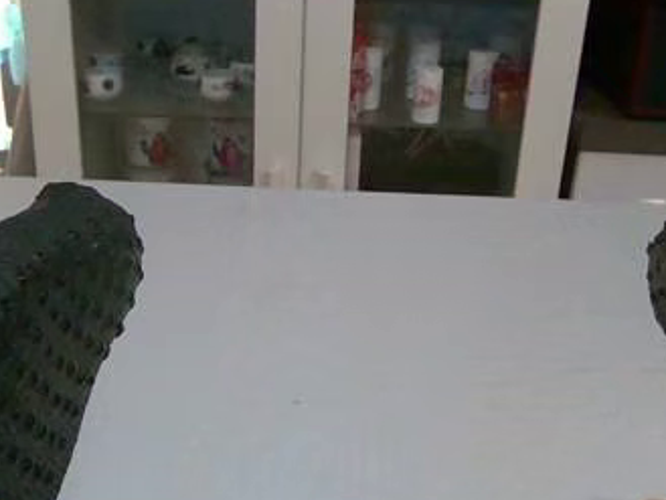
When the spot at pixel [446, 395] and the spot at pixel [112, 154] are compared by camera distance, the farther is the spot at pixel [112, 154].
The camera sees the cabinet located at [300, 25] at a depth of 39 in.
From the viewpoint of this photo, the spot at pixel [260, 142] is 41 in away.
